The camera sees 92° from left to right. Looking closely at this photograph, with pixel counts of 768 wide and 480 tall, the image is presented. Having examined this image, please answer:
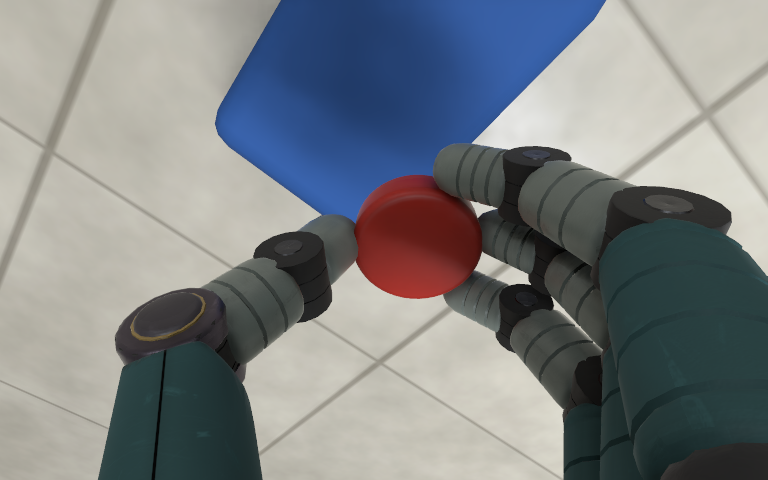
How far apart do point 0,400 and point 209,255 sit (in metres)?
0.69

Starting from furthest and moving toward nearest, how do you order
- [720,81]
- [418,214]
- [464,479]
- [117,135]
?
[464,479] > [117,135] > [720,81] > [418,214]

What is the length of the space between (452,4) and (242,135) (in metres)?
0.22

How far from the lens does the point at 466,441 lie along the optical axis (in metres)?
0.81

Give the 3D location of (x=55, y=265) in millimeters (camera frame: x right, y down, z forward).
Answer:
(-541, 42, 617)

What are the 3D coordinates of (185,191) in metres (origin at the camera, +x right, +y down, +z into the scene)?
(-0.284, -0.069, 0.535)

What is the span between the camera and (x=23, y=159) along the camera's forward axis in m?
0.52

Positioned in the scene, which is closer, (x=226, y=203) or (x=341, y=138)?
(x=341, y=138)

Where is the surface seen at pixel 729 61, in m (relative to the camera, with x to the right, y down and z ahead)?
(0.386, -0.199, 0.418)

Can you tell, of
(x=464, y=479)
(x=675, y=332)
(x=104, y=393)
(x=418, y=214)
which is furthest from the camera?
(x=464, y=479)

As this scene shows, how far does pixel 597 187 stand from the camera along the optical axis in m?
0.12

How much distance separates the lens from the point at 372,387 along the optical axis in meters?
0.73

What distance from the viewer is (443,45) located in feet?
1.04

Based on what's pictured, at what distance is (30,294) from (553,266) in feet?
2.79

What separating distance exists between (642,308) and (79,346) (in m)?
0.92

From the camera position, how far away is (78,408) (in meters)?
0.82

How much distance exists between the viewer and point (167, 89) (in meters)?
0.46

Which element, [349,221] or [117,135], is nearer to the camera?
[349,221]

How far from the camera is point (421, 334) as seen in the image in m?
0.65

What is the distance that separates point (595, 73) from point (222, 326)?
47.9 centimetres

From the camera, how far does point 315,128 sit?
1.181 feet

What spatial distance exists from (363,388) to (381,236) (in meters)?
0.62

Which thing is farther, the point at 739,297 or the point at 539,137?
the point at 539,137
